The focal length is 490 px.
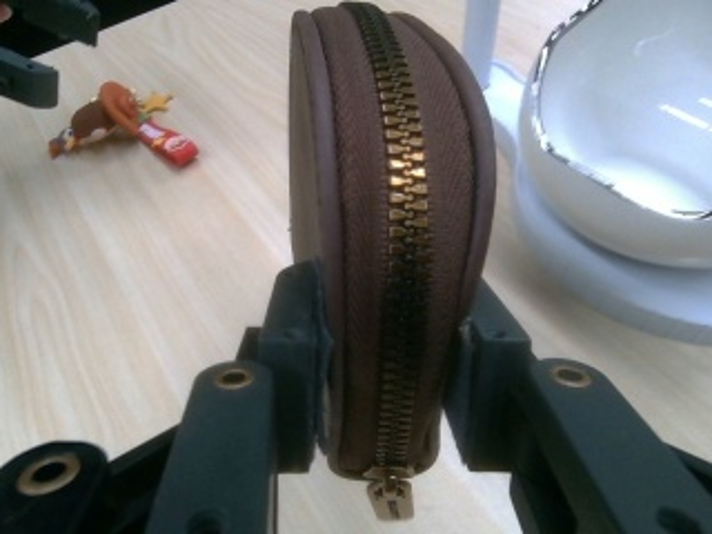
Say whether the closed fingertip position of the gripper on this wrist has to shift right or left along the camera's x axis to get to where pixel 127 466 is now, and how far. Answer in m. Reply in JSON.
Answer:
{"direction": "left", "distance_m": 0.033}

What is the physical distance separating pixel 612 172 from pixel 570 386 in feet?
0.709

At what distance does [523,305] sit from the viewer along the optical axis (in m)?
0.238

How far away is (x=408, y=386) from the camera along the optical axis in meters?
0.082

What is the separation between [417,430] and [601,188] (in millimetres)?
145

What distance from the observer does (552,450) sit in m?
0.062

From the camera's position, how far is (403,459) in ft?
0.294

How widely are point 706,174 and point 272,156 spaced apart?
0.238 metres

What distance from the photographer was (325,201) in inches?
2.90

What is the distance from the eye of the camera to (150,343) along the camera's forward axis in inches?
9.51

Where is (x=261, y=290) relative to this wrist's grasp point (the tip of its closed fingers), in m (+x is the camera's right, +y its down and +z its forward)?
(-0.053, 0.006, 0.143)

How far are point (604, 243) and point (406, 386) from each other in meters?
0.172

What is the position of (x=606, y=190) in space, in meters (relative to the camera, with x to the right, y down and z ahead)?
(0.095, -0.029, 0.188)

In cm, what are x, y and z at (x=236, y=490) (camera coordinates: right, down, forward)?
(-1.2, 2.3, 4.9)

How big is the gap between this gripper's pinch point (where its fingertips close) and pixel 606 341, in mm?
159

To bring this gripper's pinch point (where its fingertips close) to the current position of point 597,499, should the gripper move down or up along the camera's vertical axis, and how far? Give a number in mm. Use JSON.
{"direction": "down", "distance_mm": 17}

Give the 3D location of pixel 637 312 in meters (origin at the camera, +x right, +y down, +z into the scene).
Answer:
(0.125, 0.020, 0.222)

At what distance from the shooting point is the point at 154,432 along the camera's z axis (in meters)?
0.213

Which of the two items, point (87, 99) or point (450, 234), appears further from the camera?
point (87, 99)

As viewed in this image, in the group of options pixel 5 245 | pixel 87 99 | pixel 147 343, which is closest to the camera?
pixel 147 343

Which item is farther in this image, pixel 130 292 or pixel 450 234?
pixel 130 292

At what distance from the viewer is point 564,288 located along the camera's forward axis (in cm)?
24.2

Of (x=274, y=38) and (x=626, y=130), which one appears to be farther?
(x=274, y=38)

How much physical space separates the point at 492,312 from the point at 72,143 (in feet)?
1.156

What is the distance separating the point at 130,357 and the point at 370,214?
209 millimetres

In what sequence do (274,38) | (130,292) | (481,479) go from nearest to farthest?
(481,479), (130,292), (274,38)

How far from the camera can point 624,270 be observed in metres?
0.229
